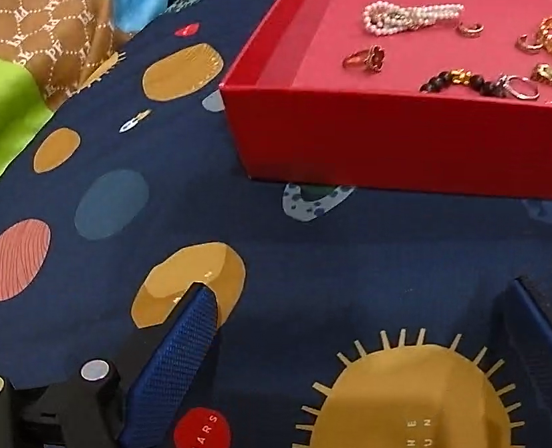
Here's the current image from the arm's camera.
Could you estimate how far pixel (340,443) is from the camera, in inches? 4.4
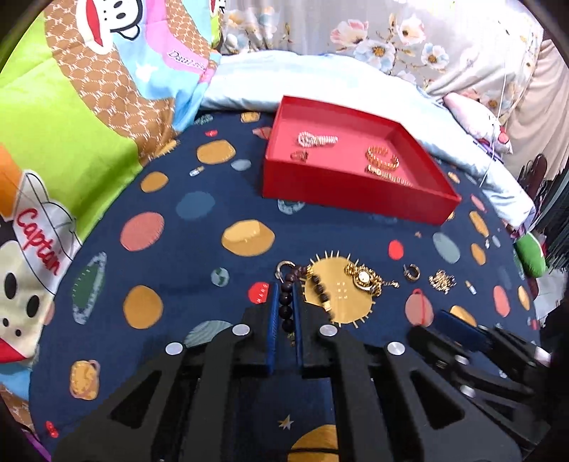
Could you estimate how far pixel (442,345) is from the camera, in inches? 3.8
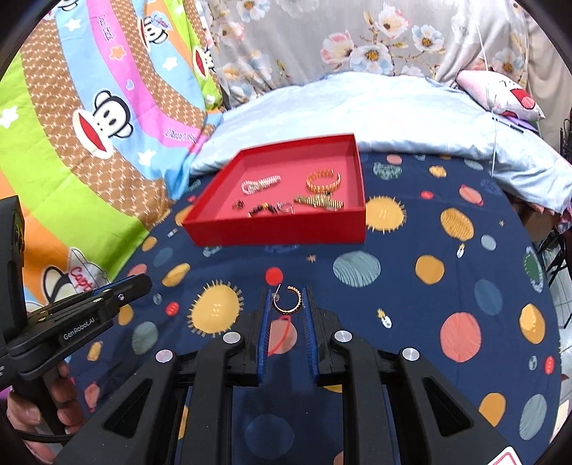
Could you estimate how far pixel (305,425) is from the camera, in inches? 5.1
